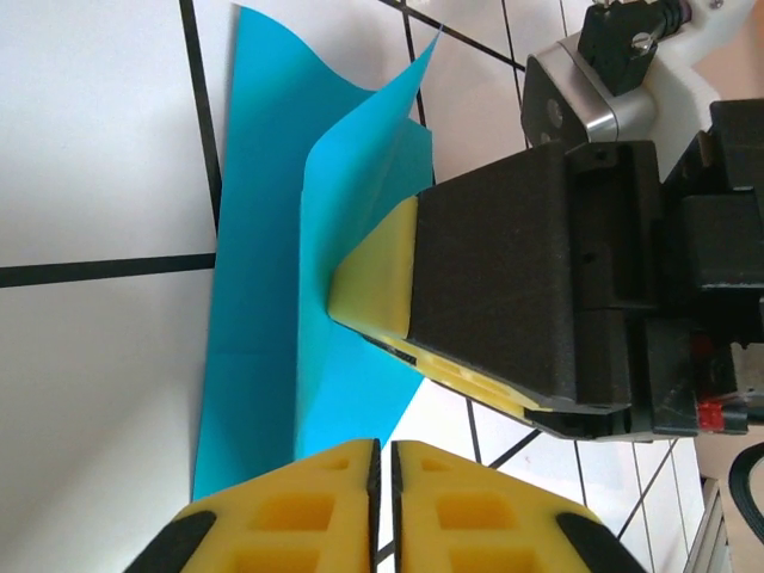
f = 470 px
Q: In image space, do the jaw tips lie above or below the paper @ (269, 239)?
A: below
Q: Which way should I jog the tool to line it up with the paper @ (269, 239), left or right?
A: left
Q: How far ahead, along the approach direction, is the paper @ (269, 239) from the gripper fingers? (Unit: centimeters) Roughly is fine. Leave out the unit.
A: 6
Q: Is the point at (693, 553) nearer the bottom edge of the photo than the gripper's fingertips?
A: yes
